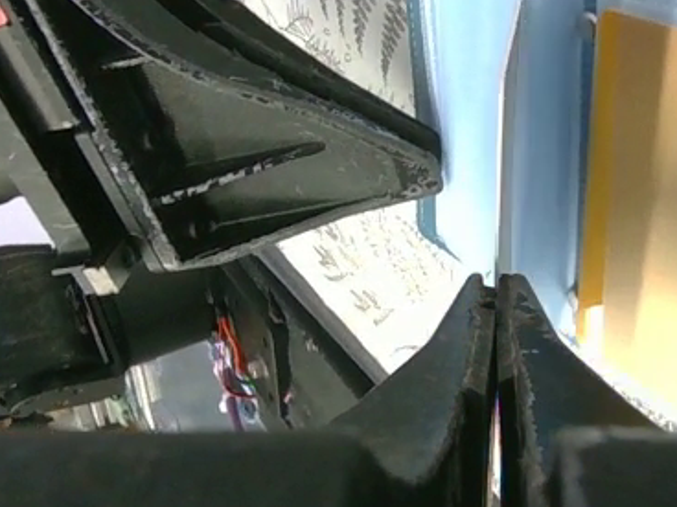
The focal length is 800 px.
pixel (328, 315) vs pixel (131, 147), which is further away
I'd go with pixel (328, 315).
Which is the closer of the two, pixel (335, 502) or pixel (162, 322)?
pixel (335, 502)
Compute the depth of pixel (348, 337) in camera coordinates. In cm, please.
I'd estimate 37.4 cm.
distance from camera to pixel (50, 313), in cm?
It's roughly 45.3 cm from the lens.
How far away does pixel (530, 98) sit from the point where this was shot, in cm?
The camera is 17.2 cm from pixel (530, 98).
